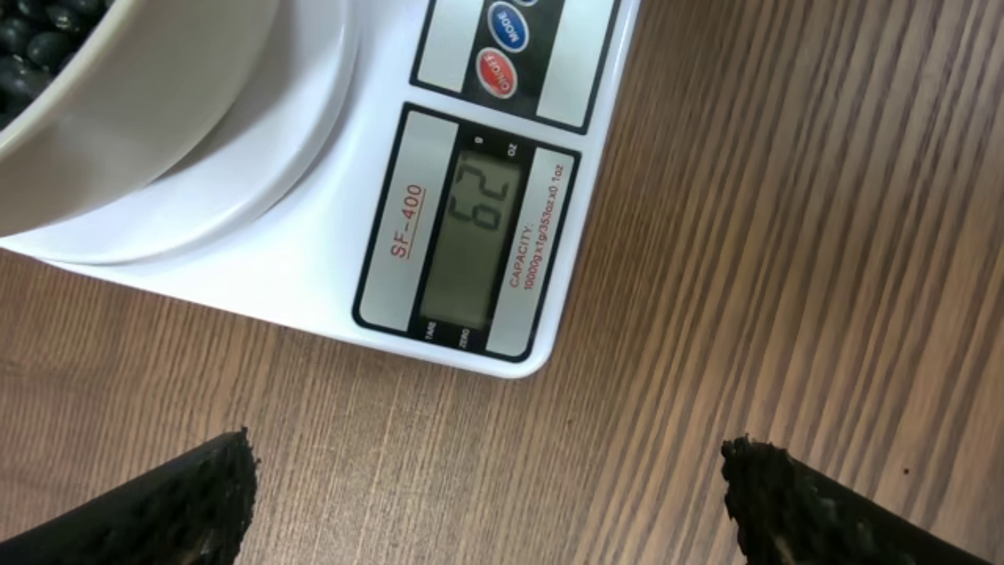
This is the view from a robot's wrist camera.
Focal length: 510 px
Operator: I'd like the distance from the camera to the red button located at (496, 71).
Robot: 6.0 in
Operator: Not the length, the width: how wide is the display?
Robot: 0.8 in
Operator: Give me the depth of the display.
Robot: 6.1 in
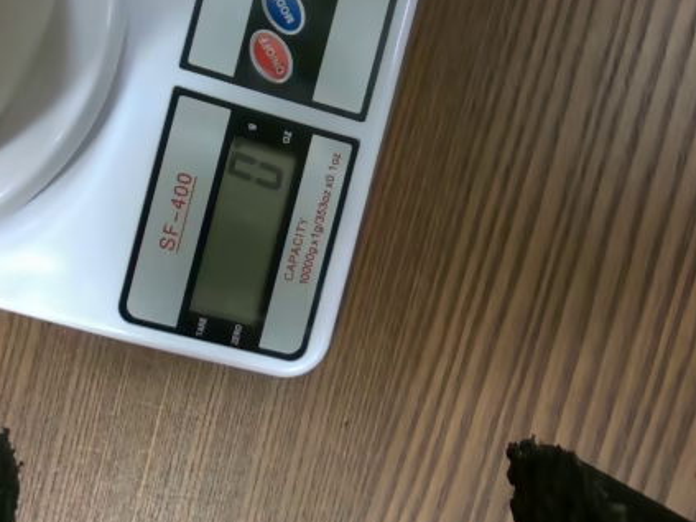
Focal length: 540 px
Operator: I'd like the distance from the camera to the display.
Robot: 6.1 in
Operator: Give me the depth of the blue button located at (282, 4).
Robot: 6.0 in
